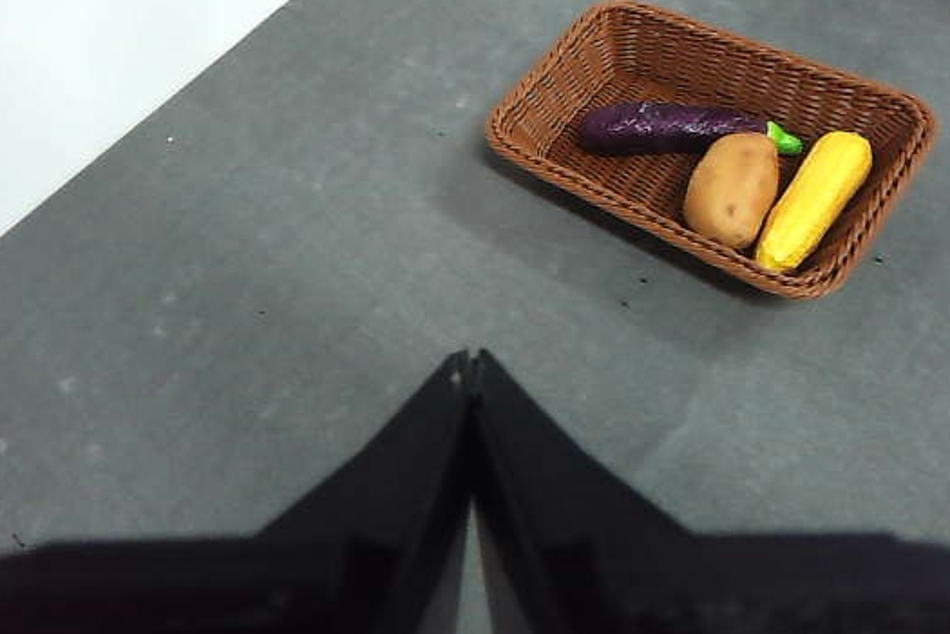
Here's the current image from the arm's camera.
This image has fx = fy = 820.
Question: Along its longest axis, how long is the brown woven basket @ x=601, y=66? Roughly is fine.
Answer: Approx. 0.29 m

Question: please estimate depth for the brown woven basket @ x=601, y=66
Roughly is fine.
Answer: Approx. 0.73 m

